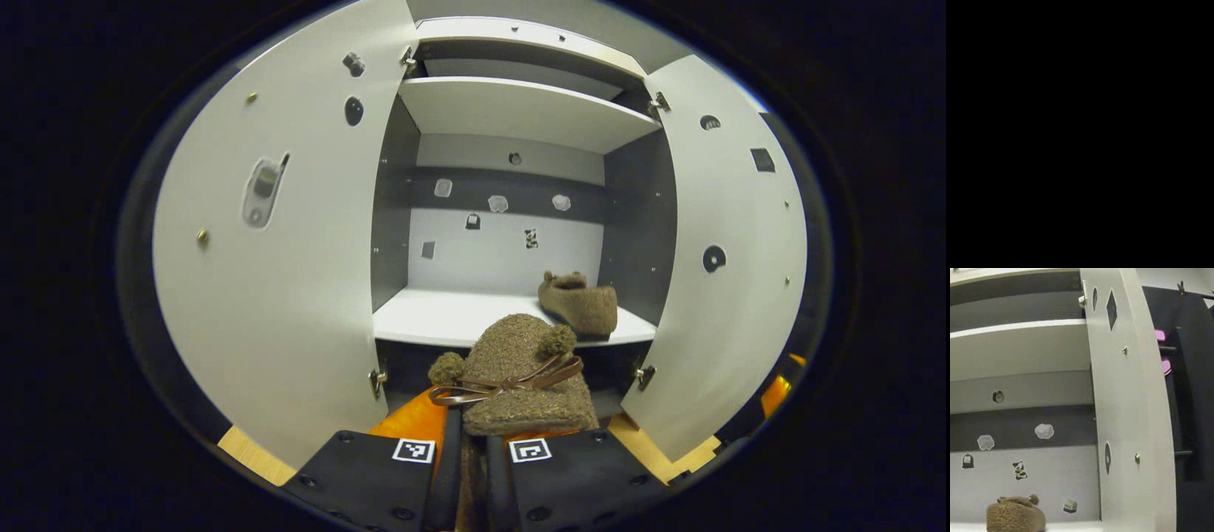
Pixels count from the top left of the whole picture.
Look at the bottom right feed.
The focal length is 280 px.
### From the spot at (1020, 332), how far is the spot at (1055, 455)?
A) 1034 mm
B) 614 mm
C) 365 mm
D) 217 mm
C)

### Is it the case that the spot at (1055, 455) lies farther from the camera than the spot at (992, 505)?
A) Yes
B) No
A)

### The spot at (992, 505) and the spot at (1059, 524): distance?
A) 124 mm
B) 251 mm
B)

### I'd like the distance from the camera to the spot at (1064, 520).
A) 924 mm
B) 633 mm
B)

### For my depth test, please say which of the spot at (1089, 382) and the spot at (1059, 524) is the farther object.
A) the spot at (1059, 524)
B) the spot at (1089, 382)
B)

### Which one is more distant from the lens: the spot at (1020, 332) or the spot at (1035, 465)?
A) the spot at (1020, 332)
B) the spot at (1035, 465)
B)

